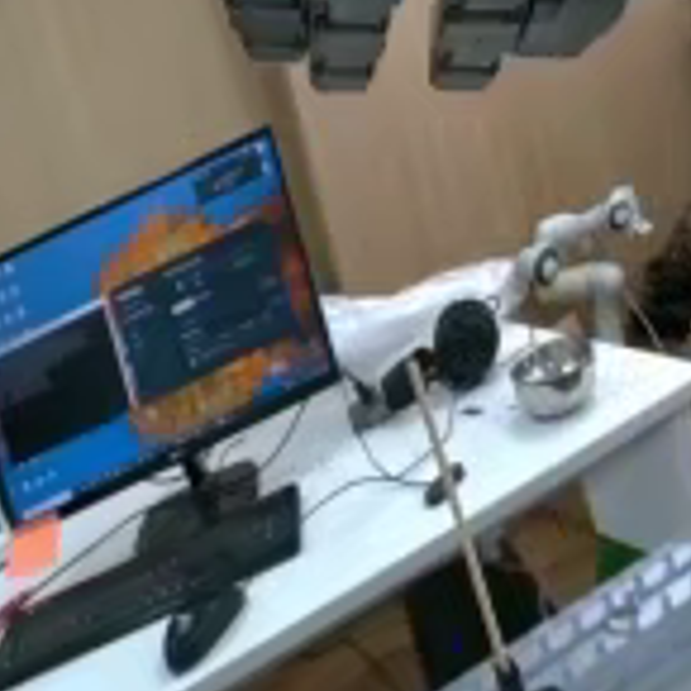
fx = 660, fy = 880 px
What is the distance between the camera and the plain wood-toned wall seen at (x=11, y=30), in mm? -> Around 2483 mm
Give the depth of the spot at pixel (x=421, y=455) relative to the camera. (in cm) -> Around 91.6 cm
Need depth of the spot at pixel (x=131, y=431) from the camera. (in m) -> Around 1.018 m
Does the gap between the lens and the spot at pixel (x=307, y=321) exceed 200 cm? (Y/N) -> N
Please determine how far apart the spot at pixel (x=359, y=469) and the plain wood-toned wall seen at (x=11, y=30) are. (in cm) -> Around 226.9 cm
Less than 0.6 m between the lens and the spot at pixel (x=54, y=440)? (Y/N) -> N
